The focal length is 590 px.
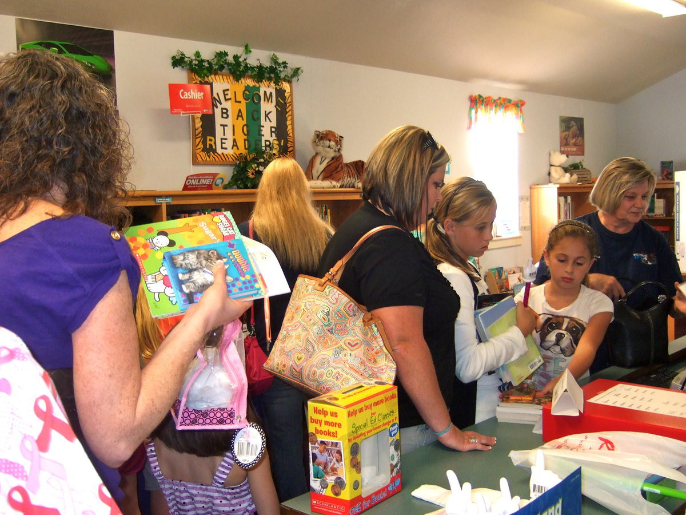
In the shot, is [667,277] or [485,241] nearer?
[485,241]

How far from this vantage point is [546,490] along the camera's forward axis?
0.93 meters

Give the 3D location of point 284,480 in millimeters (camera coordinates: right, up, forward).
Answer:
(-241, -914, 2406)

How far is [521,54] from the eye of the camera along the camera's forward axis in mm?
4945

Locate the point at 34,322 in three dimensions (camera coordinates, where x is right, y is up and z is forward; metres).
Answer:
(-0.42, -0.09, 0.80)

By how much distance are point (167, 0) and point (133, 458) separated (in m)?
2.38

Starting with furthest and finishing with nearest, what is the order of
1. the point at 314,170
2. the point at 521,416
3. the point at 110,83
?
the point at 314,170, the point at 110,83, the point at 521,416

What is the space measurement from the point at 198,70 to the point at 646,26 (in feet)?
12.6

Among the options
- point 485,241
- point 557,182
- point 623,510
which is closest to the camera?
point 623,510

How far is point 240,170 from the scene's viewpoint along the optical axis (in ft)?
11.1

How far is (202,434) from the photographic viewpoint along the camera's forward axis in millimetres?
1458

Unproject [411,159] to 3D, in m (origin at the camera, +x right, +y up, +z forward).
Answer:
(0.18, 0.26, 1.55)

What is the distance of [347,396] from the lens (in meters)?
1.11

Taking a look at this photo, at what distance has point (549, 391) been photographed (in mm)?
1717

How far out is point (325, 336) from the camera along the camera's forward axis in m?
1.39

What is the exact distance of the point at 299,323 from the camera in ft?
4.67

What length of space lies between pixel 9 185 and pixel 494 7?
12.7 ft

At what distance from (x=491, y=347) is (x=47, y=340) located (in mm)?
1168

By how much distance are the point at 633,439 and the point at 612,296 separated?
1.11 metres

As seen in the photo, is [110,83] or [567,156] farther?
[567,156]

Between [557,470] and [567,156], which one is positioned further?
[567,156]

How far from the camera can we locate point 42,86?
85cm

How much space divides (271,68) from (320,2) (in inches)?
21.6
